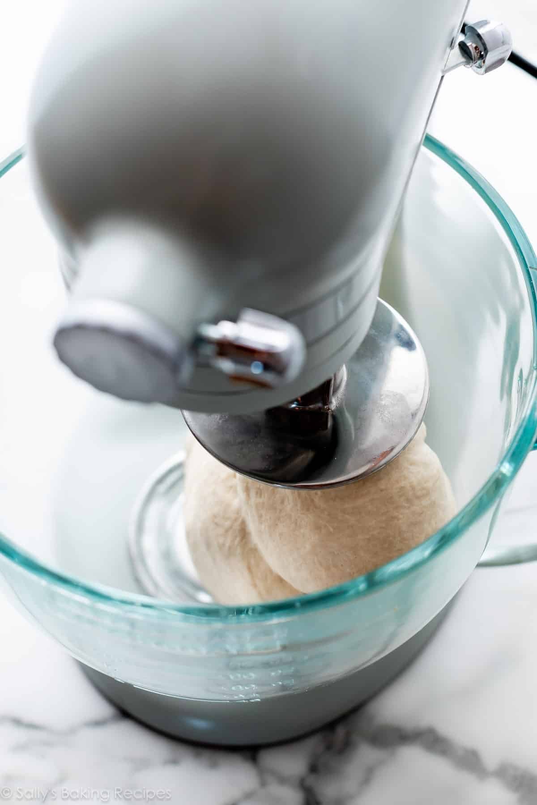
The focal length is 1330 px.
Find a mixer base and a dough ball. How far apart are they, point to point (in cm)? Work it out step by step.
Mixer base: pixel (265, 711), depth ≈ 68.9 cm
Dough ball: pixel (308, 524), depth ≈ 65.4 cm
Offset across the image ≈ 10.2 cm
Depth offset = 68.9 − 65.4 = 3.5 cm
Straight-line distance = √(offset across the image² + depth offset²) = √(10.2² + 3.5²) = 10.8 cm
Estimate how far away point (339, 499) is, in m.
0.652
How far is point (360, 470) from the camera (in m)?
0.634
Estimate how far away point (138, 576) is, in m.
0.797
